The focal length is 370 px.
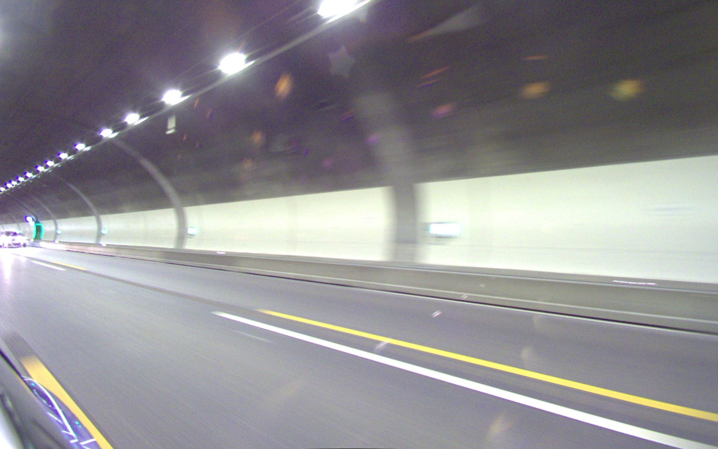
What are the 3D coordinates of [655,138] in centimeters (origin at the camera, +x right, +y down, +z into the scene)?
(747, -204, 922)

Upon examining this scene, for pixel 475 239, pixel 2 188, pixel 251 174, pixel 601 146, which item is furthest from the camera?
pixel 2 188

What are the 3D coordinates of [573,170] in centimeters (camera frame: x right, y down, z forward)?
(625, -145, 1059)

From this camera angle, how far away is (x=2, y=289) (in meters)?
10.2

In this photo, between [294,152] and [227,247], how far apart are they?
9.48 meters

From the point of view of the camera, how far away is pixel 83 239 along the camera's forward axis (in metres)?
44.6

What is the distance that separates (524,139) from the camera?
36.2 ft

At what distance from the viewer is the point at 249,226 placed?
21.8 m

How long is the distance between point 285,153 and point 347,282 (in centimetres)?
929

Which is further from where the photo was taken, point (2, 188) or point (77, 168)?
point (2, 188)

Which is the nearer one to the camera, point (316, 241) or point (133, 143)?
point (316, 241)

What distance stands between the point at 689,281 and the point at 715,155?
294 centimetres

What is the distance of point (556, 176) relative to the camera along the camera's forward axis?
10.9m

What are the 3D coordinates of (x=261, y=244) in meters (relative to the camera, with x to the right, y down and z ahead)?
(-5.09, 1.16, 20.81)

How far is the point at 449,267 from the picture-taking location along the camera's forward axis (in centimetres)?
1316

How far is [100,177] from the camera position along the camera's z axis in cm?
3192

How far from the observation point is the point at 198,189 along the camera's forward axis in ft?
79.5

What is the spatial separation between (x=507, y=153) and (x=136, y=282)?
39.6 ft

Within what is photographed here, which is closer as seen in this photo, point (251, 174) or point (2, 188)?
point (251, 174)

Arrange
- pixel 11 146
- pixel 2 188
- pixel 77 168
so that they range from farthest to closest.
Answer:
pixel 2 188
pixel 77 168
pixel 11 146

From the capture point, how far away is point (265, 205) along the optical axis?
20.4 metres

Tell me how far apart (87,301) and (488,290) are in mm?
8571

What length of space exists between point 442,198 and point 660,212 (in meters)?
6.10
